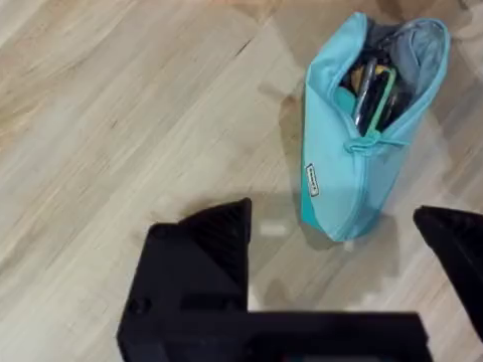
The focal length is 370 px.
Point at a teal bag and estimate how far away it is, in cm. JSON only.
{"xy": [351, 162], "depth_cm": 32.7}
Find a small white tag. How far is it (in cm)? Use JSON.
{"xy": [313, 189], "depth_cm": 36.9}
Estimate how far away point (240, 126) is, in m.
0.42
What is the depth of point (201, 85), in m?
0.43
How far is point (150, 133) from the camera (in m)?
0.42
